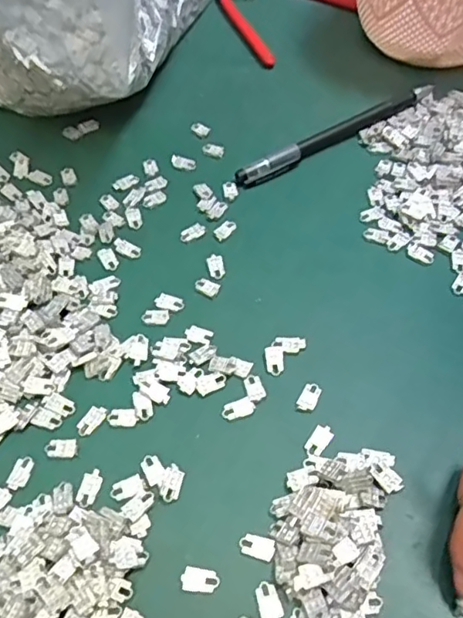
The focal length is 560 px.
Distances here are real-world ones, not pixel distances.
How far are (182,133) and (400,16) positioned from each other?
0.166 meters

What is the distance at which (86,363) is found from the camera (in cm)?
27.9

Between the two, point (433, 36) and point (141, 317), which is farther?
point (433, 36)

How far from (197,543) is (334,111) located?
297mm

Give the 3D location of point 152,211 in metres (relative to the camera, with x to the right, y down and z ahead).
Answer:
(-0.048, -0.058, 0.344)

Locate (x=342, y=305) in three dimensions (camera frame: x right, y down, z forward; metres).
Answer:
(0.060, -0.001, 0.297)

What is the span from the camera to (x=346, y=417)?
25.6 centimetres

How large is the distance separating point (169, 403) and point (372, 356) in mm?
104

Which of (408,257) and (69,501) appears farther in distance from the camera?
(408,257)

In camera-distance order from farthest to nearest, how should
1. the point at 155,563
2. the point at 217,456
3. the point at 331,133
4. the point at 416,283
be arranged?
the point at 331,133, the point at 416,283, the point at 217,456, the point at 155,563

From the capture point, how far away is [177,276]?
311mm

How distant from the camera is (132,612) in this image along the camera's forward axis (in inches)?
8.34

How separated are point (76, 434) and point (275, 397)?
0.314ft

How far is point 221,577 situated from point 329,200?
22.3 centimetres

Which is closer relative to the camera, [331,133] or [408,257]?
[408,257]

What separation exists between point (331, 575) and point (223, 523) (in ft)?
0.164

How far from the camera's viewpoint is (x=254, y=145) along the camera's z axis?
37.1cm

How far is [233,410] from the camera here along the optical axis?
0.261m

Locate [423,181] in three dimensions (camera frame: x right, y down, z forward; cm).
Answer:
(11.7, -7.7, 33.9)

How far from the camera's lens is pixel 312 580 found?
206 millimetres

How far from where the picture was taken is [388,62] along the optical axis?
424mm

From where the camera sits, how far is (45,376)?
275 mm

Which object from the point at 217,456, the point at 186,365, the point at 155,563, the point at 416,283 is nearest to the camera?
the point at 155,563
